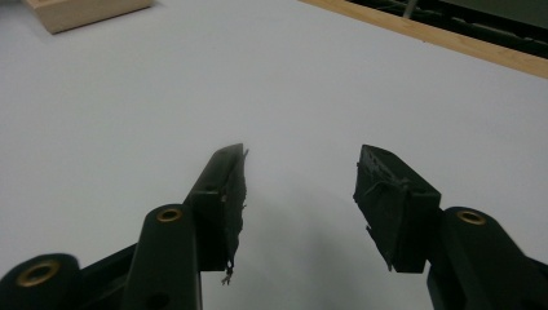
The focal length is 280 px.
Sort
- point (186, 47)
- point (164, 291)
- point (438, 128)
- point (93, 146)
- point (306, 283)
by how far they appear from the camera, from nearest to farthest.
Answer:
point (164, 291)
point (306, 283)
point (93, 146)
point (438, 128)
point (186, 47)

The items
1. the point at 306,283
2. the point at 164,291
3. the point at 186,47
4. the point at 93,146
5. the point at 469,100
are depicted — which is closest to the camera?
the point at 164,291

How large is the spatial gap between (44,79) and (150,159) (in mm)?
149

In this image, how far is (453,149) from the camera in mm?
217

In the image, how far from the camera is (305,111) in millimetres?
238

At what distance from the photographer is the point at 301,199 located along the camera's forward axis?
18.4cm

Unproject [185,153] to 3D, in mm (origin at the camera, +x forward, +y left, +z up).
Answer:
(204, 64, 2)

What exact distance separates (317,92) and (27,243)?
231mm

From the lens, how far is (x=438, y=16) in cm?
165.9

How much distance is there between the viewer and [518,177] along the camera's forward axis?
0.20 meters

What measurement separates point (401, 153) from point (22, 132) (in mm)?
286

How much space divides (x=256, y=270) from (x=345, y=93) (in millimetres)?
174

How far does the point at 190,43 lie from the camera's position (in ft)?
0.98

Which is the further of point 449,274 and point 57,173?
point 57,173

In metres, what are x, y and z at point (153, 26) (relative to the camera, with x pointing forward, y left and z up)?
(0.321, 0.138, 0.149)

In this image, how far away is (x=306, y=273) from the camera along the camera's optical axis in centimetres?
15.5

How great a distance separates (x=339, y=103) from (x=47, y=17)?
31.0cm

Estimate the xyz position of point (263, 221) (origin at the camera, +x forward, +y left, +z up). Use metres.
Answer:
(0.173, 0.006, -0.041)

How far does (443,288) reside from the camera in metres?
0.07

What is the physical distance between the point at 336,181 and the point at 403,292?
0.08 metres

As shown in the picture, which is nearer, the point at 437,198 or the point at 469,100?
the point at 437,198

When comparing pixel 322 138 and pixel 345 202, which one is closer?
pixel 345 202

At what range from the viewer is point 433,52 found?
1.011 ft
